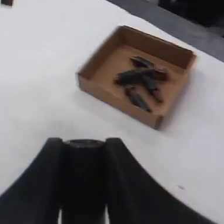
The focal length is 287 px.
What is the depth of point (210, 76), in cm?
52.6
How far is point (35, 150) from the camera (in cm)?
43.3
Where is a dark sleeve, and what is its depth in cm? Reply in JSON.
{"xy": [83, 183], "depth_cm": 10.3}
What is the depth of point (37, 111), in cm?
48.0
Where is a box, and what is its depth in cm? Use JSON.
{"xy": [101, 72], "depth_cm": 53.4}
